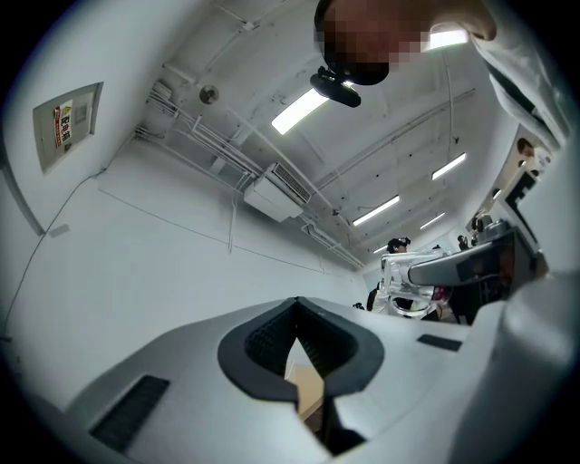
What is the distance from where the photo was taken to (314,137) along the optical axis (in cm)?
195.5

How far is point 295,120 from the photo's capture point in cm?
123.7

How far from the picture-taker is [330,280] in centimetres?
358.8

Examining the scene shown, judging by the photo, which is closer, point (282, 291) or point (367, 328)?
point (367, 328)

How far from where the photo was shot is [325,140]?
2.007 meters

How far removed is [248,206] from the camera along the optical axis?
2.465 meters

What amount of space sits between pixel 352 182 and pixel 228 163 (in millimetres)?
2710

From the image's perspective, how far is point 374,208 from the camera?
9.223 feet

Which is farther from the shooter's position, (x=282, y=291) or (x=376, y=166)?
(x=376, y=166)

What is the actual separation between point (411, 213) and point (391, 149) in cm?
374.0

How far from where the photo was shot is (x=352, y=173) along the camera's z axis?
283.7 cm

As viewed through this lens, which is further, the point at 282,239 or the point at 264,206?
the point at 282,239

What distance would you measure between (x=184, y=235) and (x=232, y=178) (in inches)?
54.14

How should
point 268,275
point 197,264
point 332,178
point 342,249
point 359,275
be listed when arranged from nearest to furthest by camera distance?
point 197,264, point 268,275, point 332,178, point 342,249, point 359,275

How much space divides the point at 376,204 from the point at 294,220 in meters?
2.706

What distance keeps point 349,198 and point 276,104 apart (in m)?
2.873

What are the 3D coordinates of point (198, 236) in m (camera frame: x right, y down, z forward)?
(-1.074, 0.061, 1.415)

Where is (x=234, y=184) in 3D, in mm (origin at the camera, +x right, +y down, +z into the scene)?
(-1002, -835, 2232)

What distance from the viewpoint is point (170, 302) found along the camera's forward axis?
87.3cm

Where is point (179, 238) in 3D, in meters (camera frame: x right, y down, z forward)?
(-1.184, 0.075, 1.219)

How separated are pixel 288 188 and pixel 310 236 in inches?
84.82

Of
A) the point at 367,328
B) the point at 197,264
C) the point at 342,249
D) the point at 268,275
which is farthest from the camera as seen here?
the point at 342,249

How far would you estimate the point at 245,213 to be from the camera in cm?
228.0
